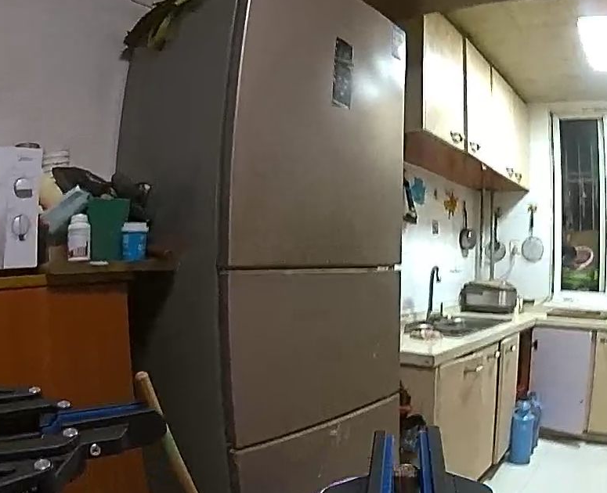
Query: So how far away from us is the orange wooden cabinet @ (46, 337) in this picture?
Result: 2.8 feet
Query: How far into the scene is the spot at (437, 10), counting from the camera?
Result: 5.4 feet
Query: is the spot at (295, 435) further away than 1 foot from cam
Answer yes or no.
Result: Yes
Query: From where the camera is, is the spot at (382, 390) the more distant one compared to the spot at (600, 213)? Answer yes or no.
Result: No
